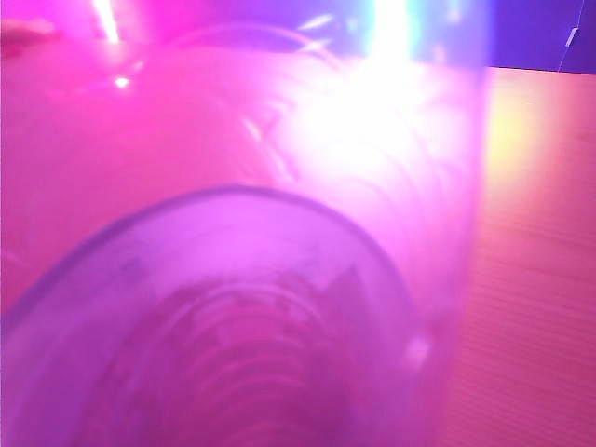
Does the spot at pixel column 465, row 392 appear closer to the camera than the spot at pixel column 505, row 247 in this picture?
Yes

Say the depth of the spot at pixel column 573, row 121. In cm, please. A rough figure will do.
40 cm

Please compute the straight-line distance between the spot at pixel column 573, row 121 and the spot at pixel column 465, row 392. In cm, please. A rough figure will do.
33 cm

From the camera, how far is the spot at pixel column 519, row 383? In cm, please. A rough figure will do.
19 cm

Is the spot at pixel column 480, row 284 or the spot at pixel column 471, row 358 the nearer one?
The spot at pixel column 471, row 358

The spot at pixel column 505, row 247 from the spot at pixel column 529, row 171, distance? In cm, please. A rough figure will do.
11 cm

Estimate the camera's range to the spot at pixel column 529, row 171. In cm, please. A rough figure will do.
34 cm

